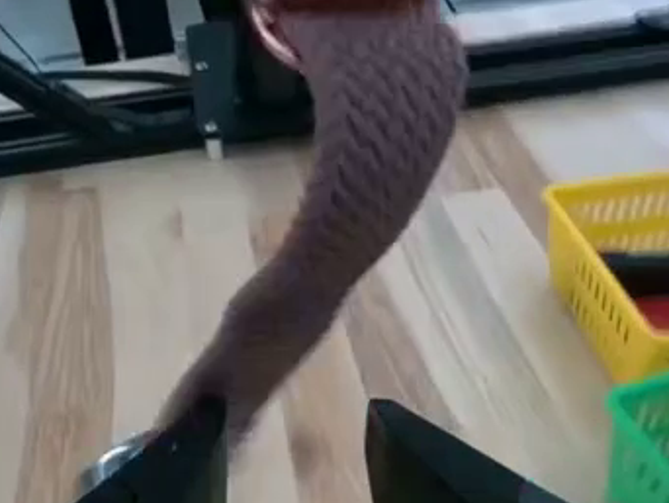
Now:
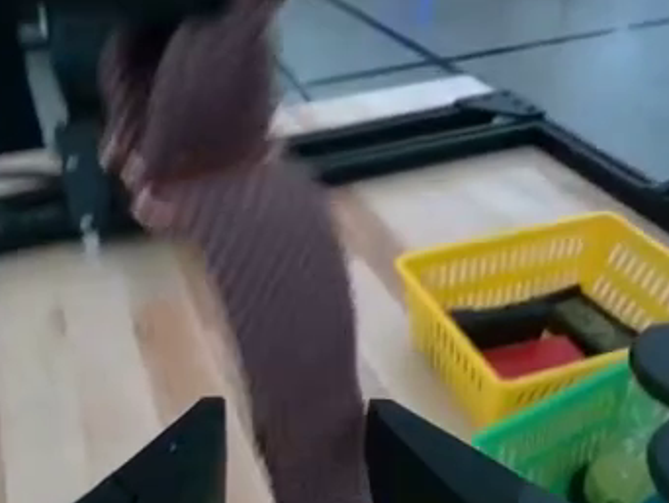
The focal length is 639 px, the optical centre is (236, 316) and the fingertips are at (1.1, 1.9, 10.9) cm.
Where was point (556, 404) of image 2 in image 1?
out of view
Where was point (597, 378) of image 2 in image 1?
out of view
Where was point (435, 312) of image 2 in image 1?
[584, 251]
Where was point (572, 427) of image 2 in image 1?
out of view
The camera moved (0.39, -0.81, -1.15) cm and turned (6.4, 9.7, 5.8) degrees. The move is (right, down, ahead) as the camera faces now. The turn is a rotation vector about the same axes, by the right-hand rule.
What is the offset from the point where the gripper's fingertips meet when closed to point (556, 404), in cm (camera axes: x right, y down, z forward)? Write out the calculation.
In image 1: out of view, so can't triangulate
Depth by eye: about 28.5 cm
Right of the camera = (x - centre x) * depth / focal length = (556 - 236) * 28.5 / 639 = 14.3 cm
Down from the camera = (y - centre y) * depth / focal length = (404 - 316) * 28.5 / 639 = 3.9 cm
Offset = (right, down, depth) - fingertips = (14.3, 3.9, 28.5) - (1.1, 1.9, 10.9) = (13.2, 2.0, 17.6) cm
Between the fingers? no
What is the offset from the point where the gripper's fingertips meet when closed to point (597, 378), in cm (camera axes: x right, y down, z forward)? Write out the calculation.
In image 1: out of view, so can't triangulate
Depth by eye: about 29.4 cm
Right of the camera: about 16.8 cm
Down from the camera: about 2.9 cm
Offset = (right, down, depth) - fingertips = (16.8, 2.9, 29.4) - (1.1, 1.9, 10.9) = (15.7, 1.0, 18.5) cm
Between the fingers? no
